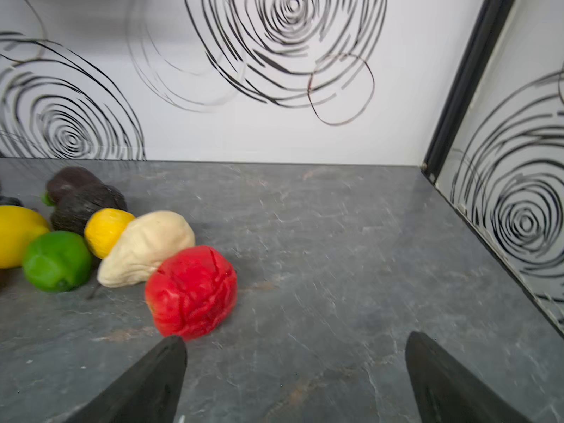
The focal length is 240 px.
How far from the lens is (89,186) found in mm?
308

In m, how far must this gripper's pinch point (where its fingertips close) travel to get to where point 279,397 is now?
0.124

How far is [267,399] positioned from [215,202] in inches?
10.33

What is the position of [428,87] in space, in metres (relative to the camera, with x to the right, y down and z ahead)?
(0.273, -0.217, 0.424)

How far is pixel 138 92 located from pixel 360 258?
491 millimetres

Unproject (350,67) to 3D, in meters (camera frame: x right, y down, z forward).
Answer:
(0.124, -0.243, 0.417)

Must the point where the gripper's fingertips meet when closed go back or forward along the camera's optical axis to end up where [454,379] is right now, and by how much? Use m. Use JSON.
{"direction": "back", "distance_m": 0.029}

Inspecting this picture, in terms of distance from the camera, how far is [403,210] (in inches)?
14.25

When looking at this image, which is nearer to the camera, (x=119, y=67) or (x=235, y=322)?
(x=235, y=322)

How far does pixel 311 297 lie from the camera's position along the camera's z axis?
250 millimetres

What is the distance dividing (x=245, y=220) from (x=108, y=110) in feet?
1.245

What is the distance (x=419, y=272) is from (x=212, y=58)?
0.459m

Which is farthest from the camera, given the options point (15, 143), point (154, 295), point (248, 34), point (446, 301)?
point (15, 143)

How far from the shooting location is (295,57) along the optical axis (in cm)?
41.6

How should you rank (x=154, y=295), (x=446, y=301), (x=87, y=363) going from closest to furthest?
(x=154, y=295)
(x=87, y=363)
(x=446, y=301)

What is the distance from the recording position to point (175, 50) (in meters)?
0.424

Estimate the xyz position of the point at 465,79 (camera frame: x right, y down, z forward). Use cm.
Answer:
(32.2, -21.6, 39.5)

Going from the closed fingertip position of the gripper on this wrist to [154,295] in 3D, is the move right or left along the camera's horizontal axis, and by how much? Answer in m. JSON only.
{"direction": "left", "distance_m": 0.100}

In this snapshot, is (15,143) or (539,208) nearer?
(539,208)

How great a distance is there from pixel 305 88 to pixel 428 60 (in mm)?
221

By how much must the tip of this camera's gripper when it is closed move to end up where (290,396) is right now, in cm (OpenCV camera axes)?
(0.3, 8.5, 9.0)

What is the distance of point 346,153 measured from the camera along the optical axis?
50.0cm

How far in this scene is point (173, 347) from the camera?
89 mm

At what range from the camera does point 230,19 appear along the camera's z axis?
393 millimetres

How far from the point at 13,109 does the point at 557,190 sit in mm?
913

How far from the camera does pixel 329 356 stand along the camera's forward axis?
20.6 centimetres
